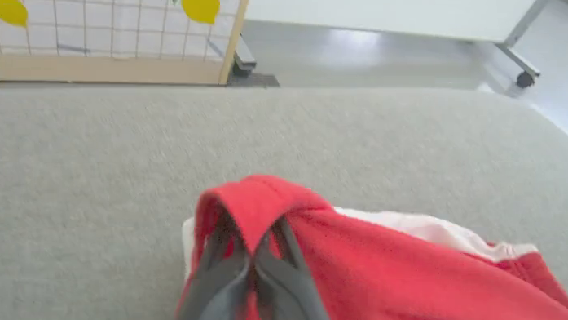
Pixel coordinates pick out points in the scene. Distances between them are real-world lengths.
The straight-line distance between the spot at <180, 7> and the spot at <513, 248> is 69.0 centimetres.
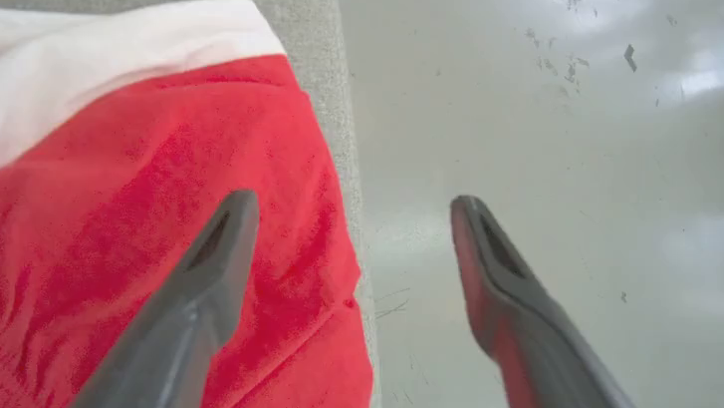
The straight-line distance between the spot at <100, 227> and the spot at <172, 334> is 8.3 centimetres.
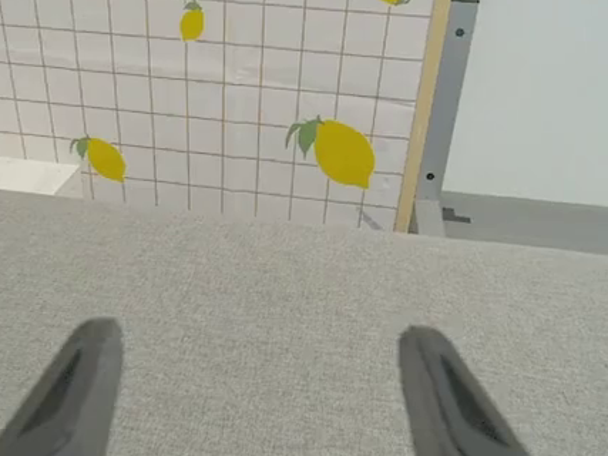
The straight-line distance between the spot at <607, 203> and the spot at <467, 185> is 20.8 centimetres.
